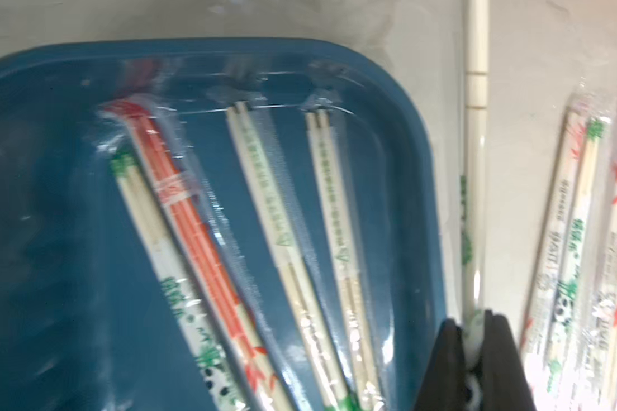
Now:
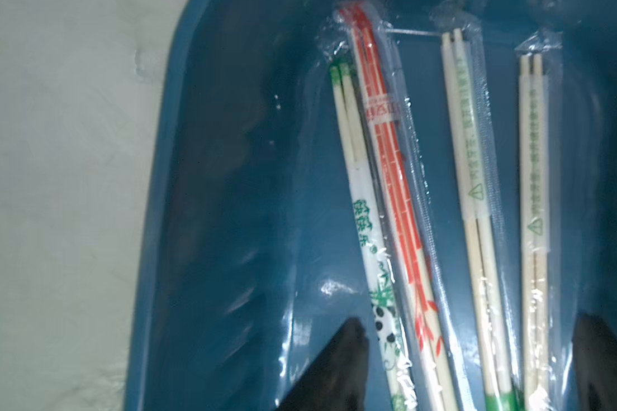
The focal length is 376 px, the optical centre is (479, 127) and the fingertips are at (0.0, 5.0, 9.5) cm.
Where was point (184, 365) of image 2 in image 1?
out of view
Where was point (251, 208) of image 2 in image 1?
[42, 318]
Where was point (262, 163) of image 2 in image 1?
[47, 272]
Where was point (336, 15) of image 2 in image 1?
[104, 113]
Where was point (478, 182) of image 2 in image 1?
[284, 232]
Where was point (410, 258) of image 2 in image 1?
[229, 316]
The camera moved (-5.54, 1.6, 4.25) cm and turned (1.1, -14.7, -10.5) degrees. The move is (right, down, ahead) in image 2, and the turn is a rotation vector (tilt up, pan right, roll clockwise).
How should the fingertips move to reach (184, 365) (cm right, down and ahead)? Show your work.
In image 1: out of view, so can't triangulate
Depth by eye ≈ 12.2 cm
Right of the camera ≈ -9.6 cm
Down from the camera ≈ 7.3 cm
Offset = (right, down, depth) − fingertips = (-9.6, 7.3, 12.2) − (0.0, 5.0, 9.5) = (-9.6, 2.3, 2.7) cm
Between the fingers? no
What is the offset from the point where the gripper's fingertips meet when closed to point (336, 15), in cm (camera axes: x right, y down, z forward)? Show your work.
In image 1: (104, 113)
Lens distortion: small
With the camera's turn undone = (104, 113) rotated by (-1.1, 14.7, 10.5) degrees = (266, 74)
Parallax in x = 266 − 336 = -70 px
Pixels from centre = 266 − 479 = -213 px
Depth = (focal length × move right − pixels from centre × move ahead) ÷ parallax = (376 × (-5.54) − (-213) × 4.25) ÷ (-70) = (-2083.04 − (-905.25)) ÷ (-70) = -1177.79 ÷ (-70) = 16.8 cm
Right of the camera ≈ -6.4 cm
Down from the camera ≈ -4.7 cm
Offset = (right, down, depth) − fingertips = (-6.4, -4.7, 16.8) − (0.0, 5.0, 9.5) = (-6.4, -9.7, 7.3) cm
Between the fingers? no
